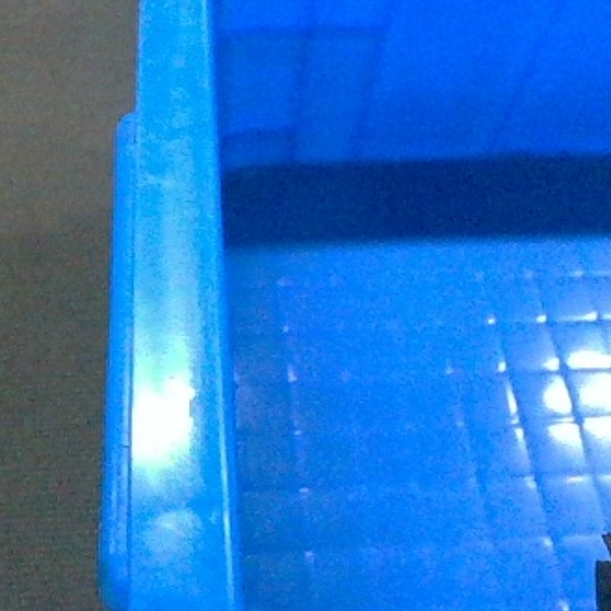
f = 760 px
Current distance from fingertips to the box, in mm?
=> It measures 278mm.
